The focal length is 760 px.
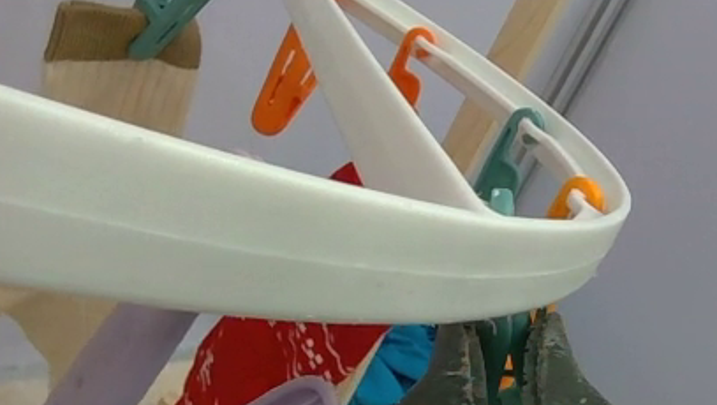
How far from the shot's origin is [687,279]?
29.05 inches

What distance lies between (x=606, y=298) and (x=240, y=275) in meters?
0.779

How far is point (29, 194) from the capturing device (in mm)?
82

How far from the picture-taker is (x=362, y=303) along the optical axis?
105 mm

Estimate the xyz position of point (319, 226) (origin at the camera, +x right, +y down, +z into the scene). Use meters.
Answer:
(-0.004, 0.003, 0.096)

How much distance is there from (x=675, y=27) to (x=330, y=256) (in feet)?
2.477

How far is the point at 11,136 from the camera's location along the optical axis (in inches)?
3.13

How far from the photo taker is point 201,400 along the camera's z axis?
406 mm

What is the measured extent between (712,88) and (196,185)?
29.28 inches

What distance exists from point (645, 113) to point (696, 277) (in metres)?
0.183

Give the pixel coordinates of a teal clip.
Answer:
[510, 370]

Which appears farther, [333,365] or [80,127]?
[333,365]

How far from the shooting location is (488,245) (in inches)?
4.45

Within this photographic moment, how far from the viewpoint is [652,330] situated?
0.767 m

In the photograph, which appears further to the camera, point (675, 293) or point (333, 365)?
point (675, 293)

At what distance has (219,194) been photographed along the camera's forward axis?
0.089m

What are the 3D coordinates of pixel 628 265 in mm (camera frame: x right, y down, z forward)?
(293, 68, 792)

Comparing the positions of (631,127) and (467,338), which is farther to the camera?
(631,127)
